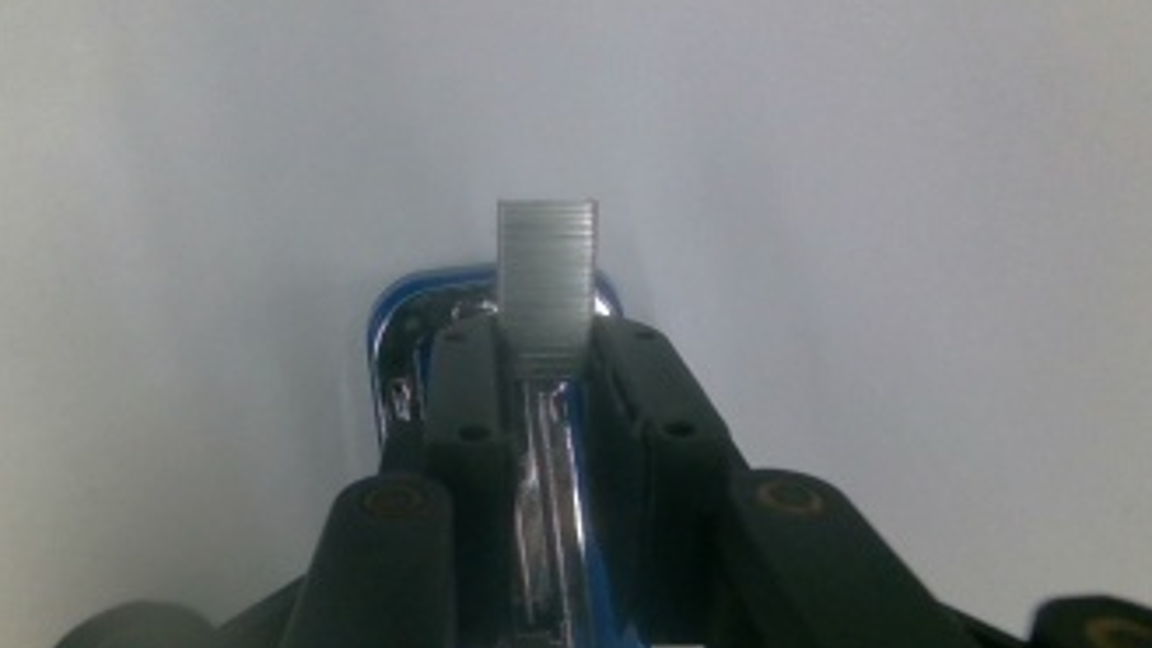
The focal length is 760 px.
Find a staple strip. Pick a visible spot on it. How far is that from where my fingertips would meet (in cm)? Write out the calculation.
Where the fingertips would meet: pixel (535, 376), depth ≈ 11.2 cm
Staple strip: pixel (547, 274), depth ≈ 10.0 cm
Ahead = object depth - fingertip depth = 10.0 - 11.2 = -1.2 cm
Right of the fingertips ≈ 0.1 cm
Down from the fingertips ≈ -1.4 cm
Total distance = √(ahead² + right² + down²) = √((-1.2)² + 0.1² + (-1.4)²) = 1.8 cm
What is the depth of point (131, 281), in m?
0.177
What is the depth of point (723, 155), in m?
0.175
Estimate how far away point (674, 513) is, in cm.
7.3
